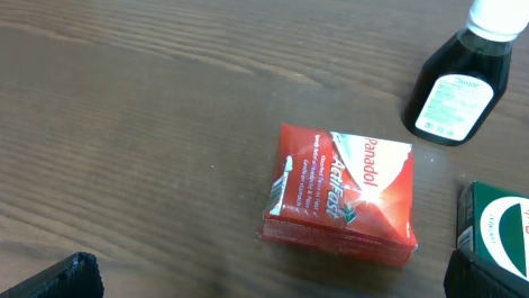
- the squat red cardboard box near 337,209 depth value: 7.9 in.
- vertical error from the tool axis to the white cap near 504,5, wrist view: 2.1 in up.
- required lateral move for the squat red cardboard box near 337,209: Right.
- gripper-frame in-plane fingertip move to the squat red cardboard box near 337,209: 1.6 in right; 2.0 in down.
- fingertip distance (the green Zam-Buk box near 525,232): 7.1 in.
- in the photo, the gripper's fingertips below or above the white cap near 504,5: Below.
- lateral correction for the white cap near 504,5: Right.
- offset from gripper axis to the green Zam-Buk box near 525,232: 5.7 in right; 2.4 in down.
